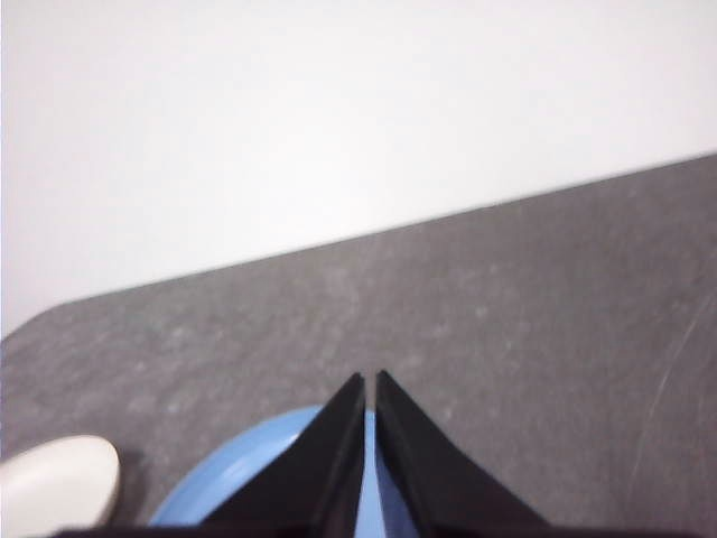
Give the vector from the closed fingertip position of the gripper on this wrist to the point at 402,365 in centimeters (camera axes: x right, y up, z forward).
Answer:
(3.1, -6.1, 33.9)

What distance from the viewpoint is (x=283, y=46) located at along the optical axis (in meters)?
0.67

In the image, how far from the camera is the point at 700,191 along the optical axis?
0.58 meters

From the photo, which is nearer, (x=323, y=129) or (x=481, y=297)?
(x=481, y=297)

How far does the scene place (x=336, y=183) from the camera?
75.7 cm

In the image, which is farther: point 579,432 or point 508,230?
point 508,230

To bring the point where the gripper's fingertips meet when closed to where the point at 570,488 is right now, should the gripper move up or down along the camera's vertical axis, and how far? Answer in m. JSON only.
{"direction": "down", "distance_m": 0.103}

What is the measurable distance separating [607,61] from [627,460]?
50.4 centimetres

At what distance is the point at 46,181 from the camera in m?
0.83

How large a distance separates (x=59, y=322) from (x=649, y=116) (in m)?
0.96

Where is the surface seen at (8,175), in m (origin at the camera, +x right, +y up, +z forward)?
(-0.594, 0.153, 0.838)

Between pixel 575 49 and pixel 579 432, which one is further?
pixel 575 49

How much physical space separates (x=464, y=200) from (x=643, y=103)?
0.830 ft

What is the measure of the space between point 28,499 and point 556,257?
1.838 feet

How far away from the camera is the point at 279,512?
2.71 inches

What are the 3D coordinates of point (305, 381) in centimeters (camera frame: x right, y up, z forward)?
(-6.0, -11.0, 48.8)

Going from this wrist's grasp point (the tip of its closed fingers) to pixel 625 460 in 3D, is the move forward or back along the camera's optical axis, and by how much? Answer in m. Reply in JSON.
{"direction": "forward", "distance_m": 0.187}

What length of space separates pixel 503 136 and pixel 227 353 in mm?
455

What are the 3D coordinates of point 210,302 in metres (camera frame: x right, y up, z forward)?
(-0.232, -0.051, 0.745)

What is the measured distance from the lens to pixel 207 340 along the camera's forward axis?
0.63m

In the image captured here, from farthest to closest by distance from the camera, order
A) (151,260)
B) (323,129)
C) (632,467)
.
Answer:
(151,260) → (323,129) → (632,467)

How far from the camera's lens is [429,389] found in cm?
42.2

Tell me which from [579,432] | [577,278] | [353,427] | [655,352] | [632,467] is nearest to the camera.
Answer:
[353,427]

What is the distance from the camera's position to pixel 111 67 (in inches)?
28.46

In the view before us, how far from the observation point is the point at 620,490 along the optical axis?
29.4cm

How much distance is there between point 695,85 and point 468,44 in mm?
282

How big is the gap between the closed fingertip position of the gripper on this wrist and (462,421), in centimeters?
27.8
